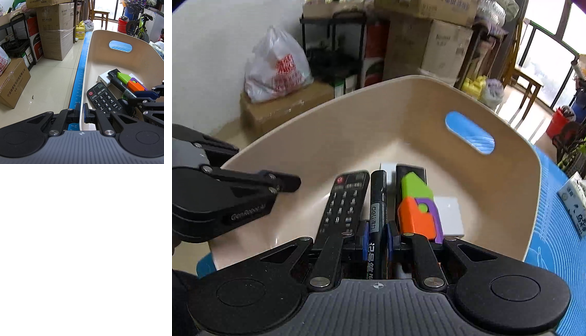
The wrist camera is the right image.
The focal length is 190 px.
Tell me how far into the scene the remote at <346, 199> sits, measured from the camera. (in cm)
roughly 21.1 cm
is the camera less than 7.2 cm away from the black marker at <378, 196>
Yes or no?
no
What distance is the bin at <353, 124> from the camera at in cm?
roughly 20.8 cm
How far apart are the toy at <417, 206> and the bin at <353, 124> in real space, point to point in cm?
roughly 11.2 cm
